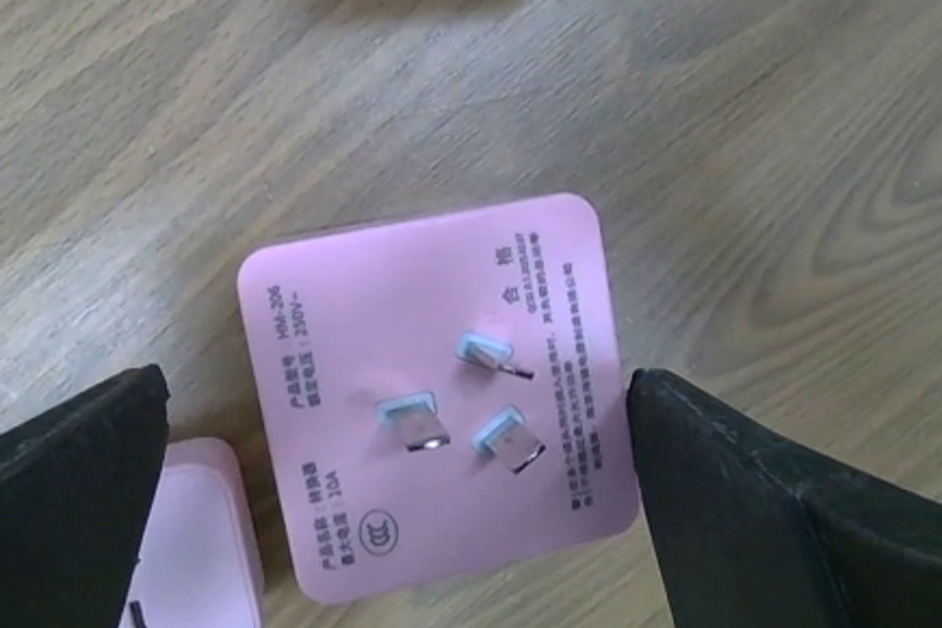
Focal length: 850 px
Operator: Reading this photo left to right like a line of text, which comes first, the pink cube adapter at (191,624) or the pink power strip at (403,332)? Return JSON.
Robot: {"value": "the pink cube adapter"}
Operator: Would the pink cube adapter be right of centre in a horizontally flipped copy of this image? Return JSON.
Robot: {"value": "yes"}
